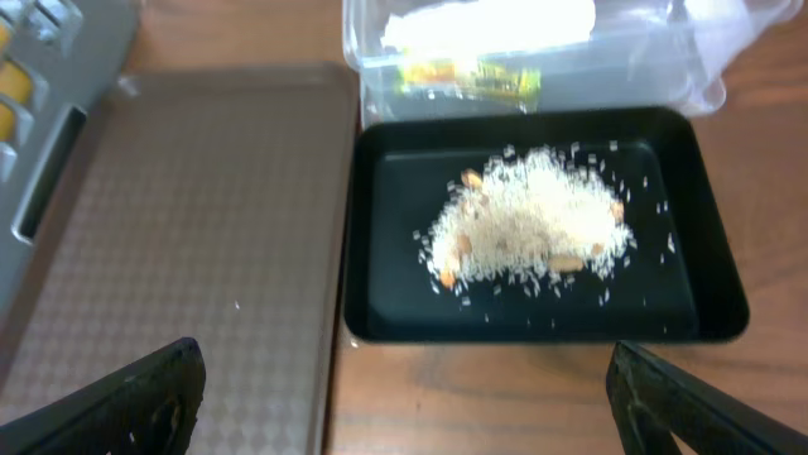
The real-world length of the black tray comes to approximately 279 millimetres.
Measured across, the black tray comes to 184 millimetres.
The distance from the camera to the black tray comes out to 308 millimetres.
